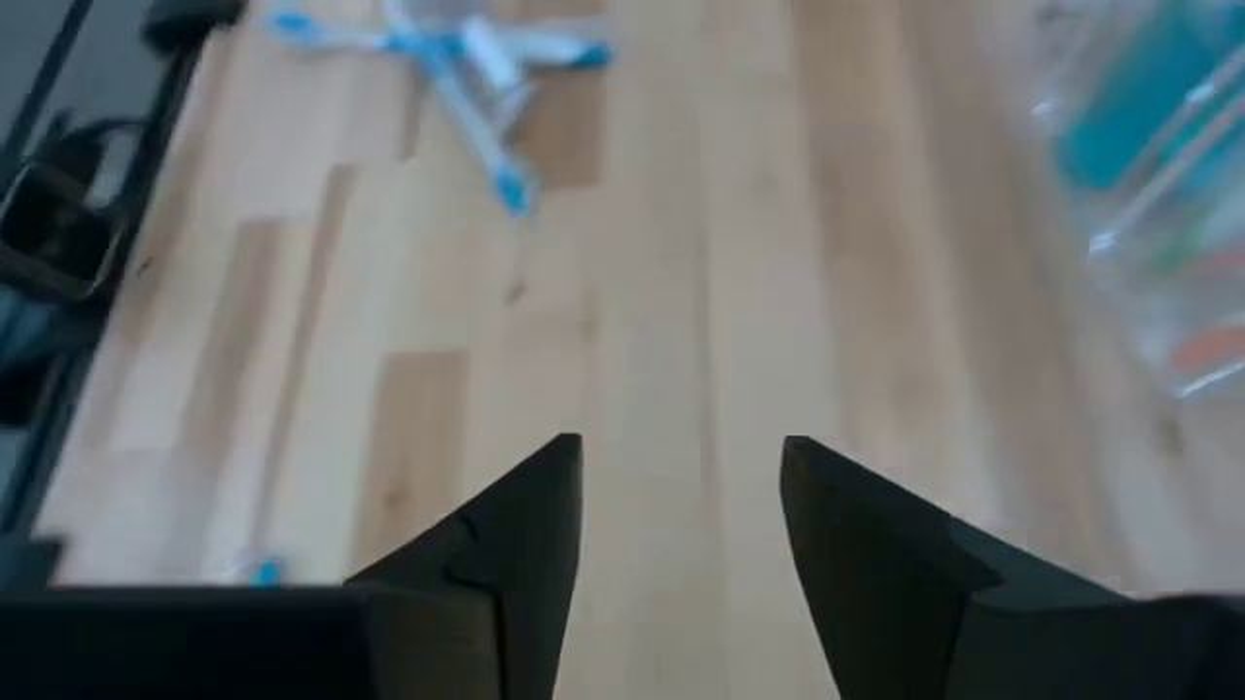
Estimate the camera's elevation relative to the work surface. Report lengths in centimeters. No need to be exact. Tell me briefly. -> The lens's height over the work surface is 22 cm.
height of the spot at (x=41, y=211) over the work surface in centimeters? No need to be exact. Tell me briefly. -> Relative to the work surface, the height of the spot at (x=41, y=211) is 4 cm.
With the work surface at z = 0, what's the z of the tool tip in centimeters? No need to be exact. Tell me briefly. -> To bring its tips level with the work surface, the hand must descend 11 cm.
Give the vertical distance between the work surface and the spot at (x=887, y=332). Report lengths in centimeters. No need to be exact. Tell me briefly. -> Measured up from the work surface, the spot at (x=887, y=332) is at 0 cm.
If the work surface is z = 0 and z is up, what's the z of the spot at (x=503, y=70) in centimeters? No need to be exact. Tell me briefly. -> The spot at (x=503, y=70) is 2 cm above the work surface.
